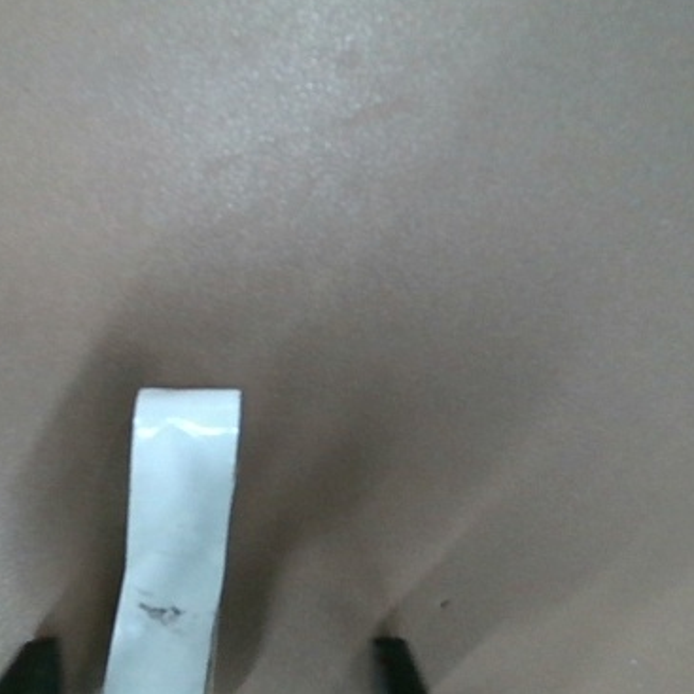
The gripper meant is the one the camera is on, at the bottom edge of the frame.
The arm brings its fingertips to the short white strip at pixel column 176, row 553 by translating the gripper 0.5 cm to the left, 3.6 cm up and 2.9 cm back.
